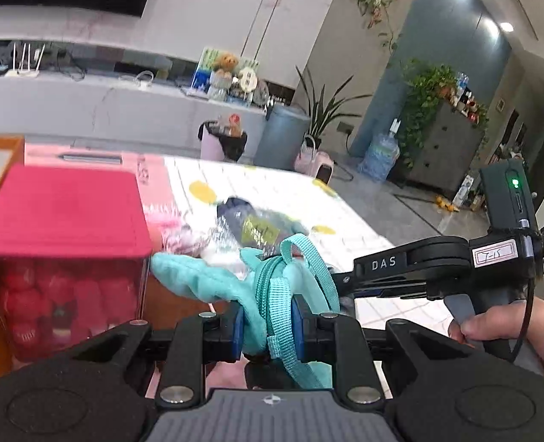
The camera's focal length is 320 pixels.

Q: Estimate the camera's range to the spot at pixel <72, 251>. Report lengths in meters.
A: 0.16 m
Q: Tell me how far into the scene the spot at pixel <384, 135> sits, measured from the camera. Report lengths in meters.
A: 2.57 m
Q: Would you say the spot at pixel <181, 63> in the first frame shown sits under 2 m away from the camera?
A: yes
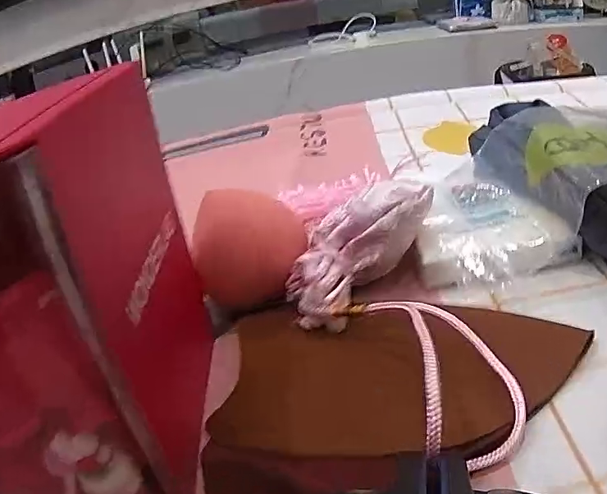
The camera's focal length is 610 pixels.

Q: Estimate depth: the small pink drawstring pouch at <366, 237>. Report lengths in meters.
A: 0.24 m
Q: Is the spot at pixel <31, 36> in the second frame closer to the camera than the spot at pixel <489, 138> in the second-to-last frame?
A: yes
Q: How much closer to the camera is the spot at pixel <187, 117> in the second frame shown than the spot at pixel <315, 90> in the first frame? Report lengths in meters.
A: 0.55 m
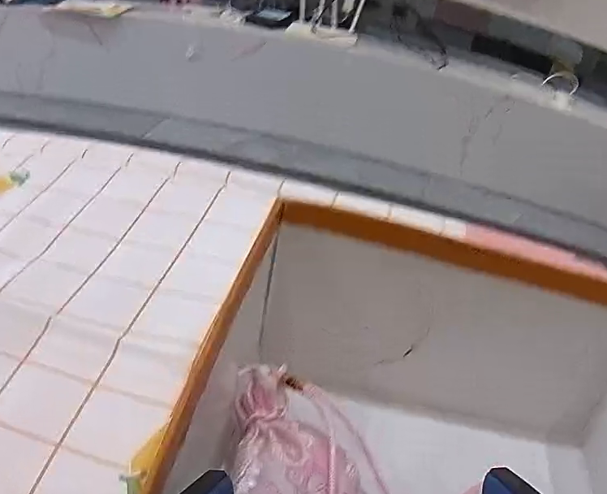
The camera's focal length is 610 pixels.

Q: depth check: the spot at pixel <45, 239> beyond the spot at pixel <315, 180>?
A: no
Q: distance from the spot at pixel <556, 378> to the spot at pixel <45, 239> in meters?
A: 0.35 m
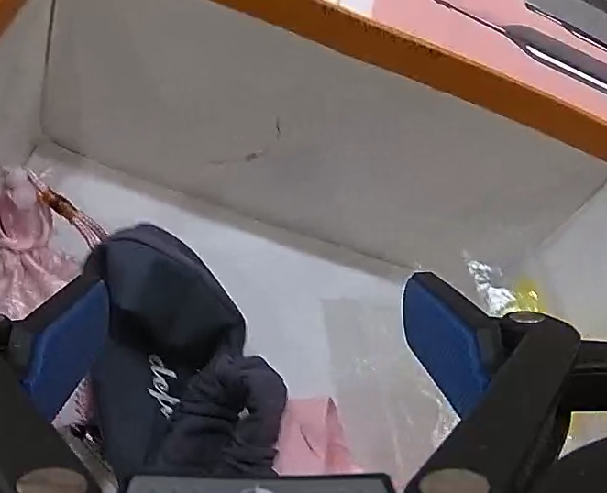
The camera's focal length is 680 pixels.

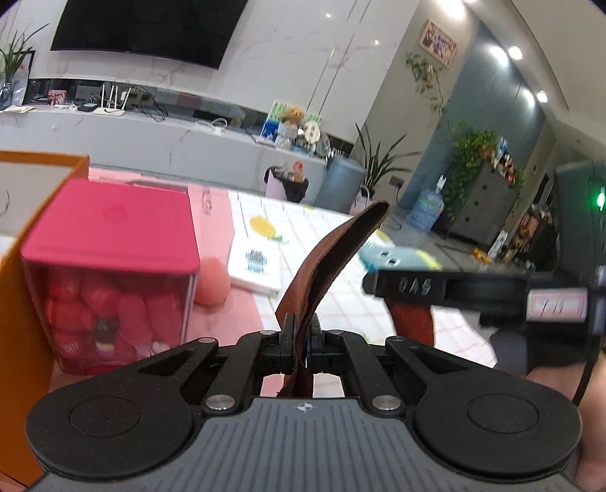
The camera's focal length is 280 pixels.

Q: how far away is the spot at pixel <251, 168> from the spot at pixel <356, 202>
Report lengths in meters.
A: 0.76 m
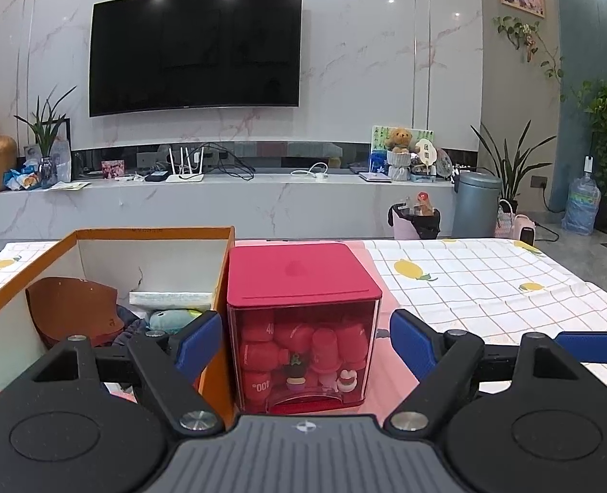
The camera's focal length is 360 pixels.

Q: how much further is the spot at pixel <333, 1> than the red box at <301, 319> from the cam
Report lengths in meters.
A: 1.38 m
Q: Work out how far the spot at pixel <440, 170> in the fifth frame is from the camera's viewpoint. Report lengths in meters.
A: 2.54 m
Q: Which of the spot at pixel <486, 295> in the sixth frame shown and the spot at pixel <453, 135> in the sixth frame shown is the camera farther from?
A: the spot at pixel <453, 135> in the sixth frame shown
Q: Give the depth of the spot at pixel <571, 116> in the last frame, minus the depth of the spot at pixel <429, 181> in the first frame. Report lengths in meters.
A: -1.03 m
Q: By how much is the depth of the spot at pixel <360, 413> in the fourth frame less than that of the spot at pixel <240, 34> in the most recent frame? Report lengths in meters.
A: 1.35 m
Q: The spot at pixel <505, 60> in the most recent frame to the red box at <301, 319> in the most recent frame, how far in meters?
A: 2.44 m
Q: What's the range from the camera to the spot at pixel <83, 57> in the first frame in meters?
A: 1.37 m
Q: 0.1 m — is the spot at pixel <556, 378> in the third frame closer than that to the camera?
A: no
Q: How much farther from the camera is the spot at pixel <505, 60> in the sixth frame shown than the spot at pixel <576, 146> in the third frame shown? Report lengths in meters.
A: 0.32 m
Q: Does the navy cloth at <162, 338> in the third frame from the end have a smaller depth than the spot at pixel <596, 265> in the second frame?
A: yes
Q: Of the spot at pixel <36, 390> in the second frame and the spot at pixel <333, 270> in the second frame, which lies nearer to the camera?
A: the spot at pixel <36, 390> in the second frame
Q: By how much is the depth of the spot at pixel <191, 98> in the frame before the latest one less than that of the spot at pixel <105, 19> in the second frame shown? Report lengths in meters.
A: 0.26 m
